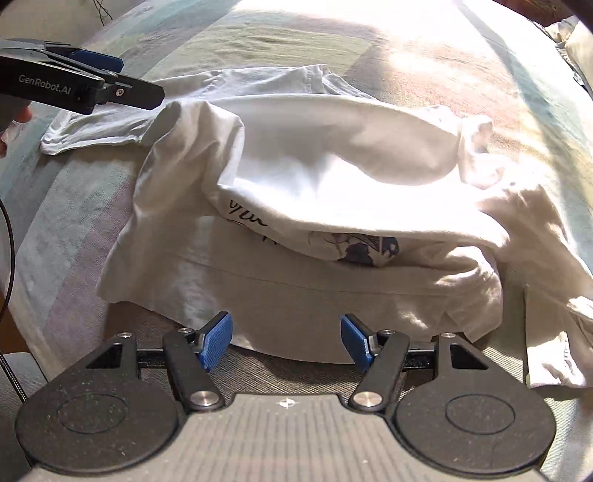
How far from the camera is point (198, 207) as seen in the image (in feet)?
0.767

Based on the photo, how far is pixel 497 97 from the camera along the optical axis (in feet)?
0.836

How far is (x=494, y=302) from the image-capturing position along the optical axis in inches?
6.35

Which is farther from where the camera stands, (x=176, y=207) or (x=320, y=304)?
(x=176, y=207)

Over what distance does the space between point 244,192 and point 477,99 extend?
33.0 cm

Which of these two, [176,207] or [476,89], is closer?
[176,207]

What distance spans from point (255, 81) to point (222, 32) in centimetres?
22.0

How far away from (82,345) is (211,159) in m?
0.234

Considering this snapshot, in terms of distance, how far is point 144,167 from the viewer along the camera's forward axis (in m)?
0.198

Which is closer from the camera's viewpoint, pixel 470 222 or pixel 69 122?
pixel 470 222

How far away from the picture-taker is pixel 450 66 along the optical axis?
285 mm

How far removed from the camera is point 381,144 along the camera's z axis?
24.2 cm

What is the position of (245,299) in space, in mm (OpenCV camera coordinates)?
(-32, 36, 208)

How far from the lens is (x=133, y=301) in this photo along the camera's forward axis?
224 mm

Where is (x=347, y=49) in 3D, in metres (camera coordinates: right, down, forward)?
(0.088, -0.295, 0.314)

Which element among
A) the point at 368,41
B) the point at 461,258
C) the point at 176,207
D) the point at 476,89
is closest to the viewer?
the point at 461,258

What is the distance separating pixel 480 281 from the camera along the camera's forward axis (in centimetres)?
15.6

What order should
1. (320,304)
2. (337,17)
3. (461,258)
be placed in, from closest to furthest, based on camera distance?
1. (461,258)
2. (320,304)
3. (337,17)

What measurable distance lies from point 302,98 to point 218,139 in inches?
3.88

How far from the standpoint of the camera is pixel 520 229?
155 mm

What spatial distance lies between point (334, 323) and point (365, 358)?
106 millimetres

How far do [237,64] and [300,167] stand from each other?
23.4 centimetres

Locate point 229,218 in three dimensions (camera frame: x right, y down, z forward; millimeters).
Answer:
(-49, -29, 229)
